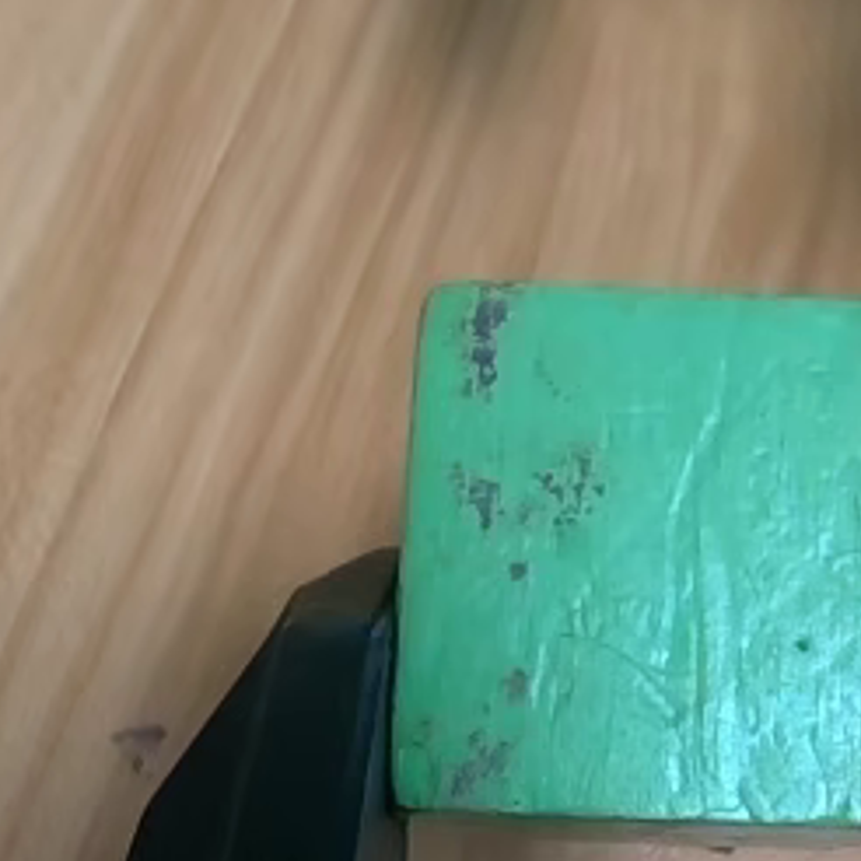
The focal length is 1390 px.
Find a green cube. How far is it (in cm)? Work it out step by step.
Position in the image: (673, 596)
Edge pixels: (661, 828), (689, 297)
Size in the image = √((689 - 661)² + (828 - 297)²) = 532 px
Actual size ≈ 3.9 cm
Depth = focal length · actual size / size in the image = 1390 · 3.9 / 532 = 10.2 cm
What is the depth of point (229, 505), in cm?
20.9
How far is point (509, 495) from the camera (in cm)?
9.8
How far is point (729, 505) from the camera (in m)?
0.097
